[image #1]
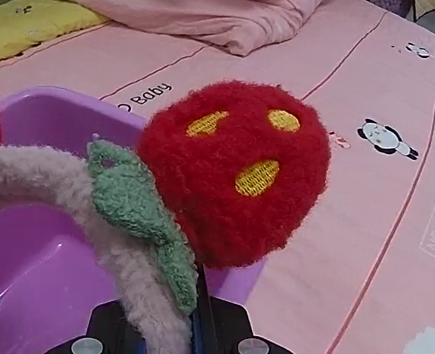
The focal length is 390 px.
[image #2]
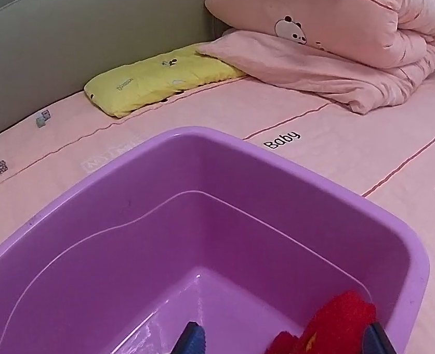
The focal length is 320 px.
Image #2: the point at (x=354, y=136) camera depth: 0.64 m
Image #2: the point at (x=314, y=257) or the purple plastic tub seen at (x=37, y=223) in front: the purple plastic tub seen at (x=37, y=223)
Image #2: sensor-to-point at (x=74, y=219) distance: 0.25 m
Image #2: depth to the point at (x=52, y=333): 0.24 m
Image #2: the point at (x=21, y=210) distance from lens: 0.51 m
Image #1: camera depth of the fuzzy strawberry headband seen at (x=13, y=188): 0.11 m
